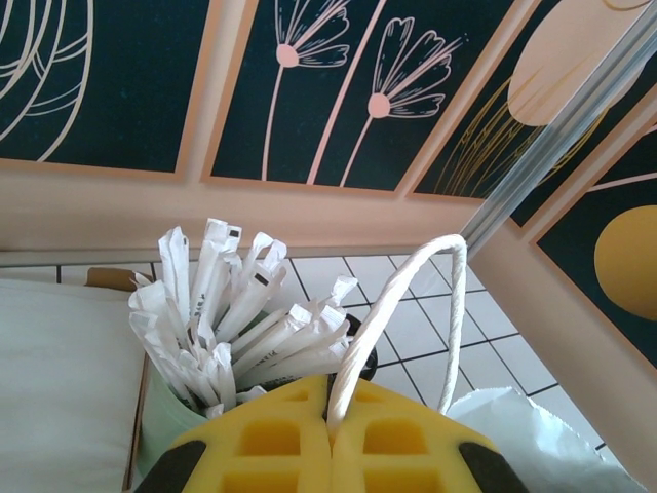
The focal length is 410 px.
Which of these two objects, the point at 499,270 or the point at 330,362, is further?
the point at 499,270

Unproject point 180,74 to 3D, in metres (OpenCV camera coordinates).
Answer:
(-0.145, -0.172, 0.399)

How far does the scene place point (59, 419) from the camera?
0.324 m

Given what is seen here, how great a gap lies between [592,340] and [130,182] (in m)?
0.752

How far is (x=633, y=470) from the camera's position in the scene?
63.7cm

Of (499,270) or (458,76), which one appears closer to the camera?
(458,76)

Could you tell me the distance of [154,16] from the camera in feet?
1.163

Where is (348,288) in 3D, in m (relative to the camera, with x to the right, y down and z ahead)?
(0.016, 0.028, 0.293)

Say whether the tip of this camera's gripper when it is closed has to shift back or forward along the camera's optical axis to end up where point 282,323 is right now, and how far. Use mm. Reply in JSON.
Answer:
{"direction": "forward", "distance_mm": 170}

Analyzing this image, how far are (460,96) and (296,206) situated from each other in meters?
0.283

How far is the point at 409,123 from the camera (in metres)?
0.573

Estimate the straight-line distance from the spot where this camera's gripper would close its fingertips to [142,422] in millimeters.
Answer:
300

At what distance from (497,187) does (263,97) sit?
1.743 feet

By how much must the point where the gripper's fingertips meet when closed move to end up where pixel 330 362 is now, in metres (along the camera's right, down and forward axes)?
(0.001, 0.039, 0.168)

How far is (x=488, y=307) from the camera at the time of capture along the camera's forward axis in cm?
74.7

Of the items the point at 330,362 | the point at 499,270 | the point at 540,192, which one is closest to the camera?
the point at 330,362

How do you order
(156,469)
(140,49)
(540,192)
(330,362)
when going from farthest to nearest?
1. (540,192)
2. (140,49)
3. (330,362)
4. (156,469)

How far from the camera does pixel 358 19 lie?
43.0cm

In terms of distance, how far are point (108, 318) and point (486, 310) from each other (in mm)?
610

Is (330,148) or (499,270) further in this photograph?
(499,270)

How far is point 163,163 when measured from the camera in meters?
0.464

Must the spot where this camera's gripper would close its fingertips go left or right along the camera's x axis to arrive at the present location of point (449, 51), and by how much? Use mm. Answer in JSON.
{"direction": "right", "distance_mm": 153}

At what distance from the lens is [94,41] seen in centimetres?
35.1

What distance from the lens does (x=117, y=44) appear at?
358 millimetres

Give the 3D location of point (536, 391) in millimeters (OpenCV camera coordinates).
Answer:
(331, 226, 636)

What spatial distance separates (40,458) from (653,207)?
0.816 m

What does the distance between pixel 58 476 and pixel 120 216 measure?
0.291 m
